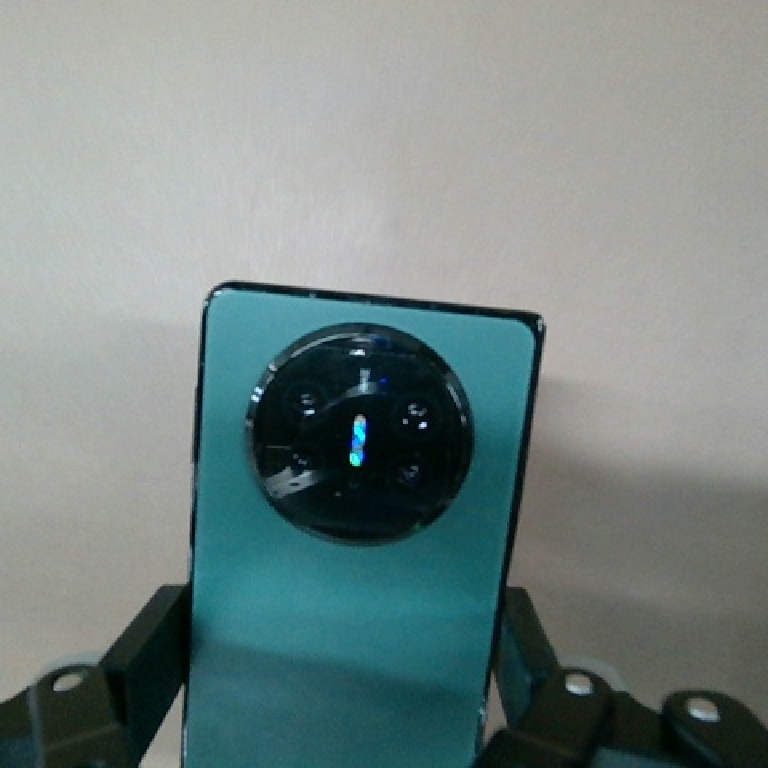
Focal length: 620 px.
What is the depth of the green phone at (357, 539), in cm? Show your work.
Actual size ≈ 7.1 cm
Endpoints: (193, 522), (509, 555)
Size in pixels = √((509 - 193)² + (555 - 522)²) = 318 px
Depth = focal length · actual size / size in pixels = 620 · 7.1 / 318 = 13.8 cm
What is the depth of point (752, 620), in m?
0.207
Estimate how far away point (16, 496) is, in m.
0.225
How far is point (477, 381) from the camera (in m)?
0.131
